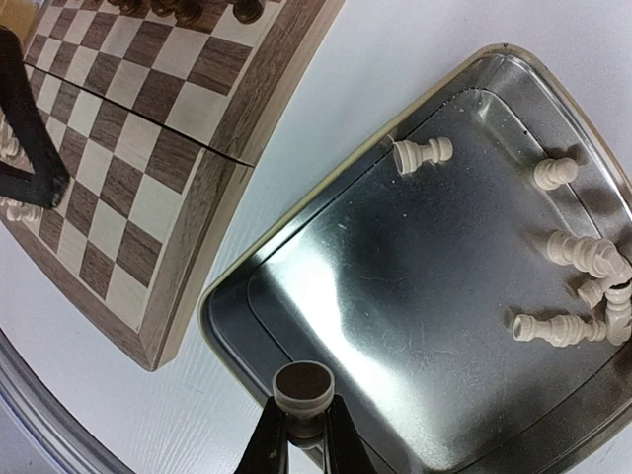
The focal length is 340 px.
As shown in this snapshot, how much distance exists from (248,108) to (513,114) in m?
0.139

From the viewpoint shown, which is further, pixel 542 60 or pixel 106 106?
pixel 106 106

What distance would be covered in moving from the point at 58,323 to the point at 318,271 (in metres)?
0.248

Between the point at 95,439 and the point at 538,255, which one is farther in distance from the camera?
the point at 95,439

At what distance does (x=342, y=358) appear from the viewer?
0.182m

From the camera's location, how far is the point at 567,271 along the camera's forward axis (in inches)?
5.80

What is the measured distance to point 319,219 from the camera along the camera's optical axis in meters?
0.179

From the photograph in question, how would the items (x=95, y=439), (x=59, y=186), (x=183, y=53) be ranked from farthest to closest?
(x=95, y=439), (x=183, y=53), (x=59, y=186)

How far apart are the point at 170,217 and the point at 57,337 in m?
0.201

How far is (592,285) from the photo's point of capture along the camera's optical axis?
0.132 m

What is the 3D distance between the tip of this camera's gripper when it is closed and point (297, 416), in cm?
1.5

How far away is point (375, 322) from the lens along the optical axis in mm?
177

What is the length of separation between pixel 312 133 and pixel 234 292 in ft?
0.309

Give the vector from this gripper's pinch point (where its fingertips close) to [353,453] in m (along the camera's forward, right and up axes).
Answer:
(-0.030, 0.010, 0.005)

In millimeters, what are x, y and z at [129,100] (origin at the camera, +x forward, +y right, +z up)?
(178, -110, 84)

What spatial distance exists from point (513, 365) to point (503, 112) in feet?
0.456

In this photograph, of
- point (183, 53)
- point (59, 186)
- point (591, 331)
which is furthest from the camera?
point (183, 53)

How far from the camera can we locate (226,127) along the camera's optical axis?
0.163 meters

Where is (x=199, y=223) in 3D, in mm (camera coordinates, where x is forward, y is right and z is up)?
(170, -56, 7)

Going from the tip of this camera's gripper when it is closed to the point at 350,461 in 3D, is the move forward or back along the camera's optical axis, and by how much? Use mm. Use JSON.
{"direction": "back", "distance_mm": 33}

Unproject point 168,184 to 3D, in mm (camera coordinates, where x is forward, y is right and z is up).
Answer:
(174, -77, 29)

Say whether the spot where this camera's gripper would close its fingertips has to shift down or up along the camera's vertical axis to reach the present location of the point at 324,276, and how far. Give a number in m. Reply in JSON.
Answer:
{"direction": "up", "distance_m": 0.031}

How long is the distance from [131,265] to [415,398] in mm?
184

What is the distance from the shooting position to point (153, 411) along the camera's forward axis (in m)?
0.223

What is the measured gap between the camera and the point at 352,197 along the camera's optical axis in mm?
174

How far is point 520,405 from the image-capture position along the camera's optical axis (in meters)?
0.157

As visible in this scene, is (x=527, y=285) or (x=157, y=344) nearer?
(x=527, y=285)
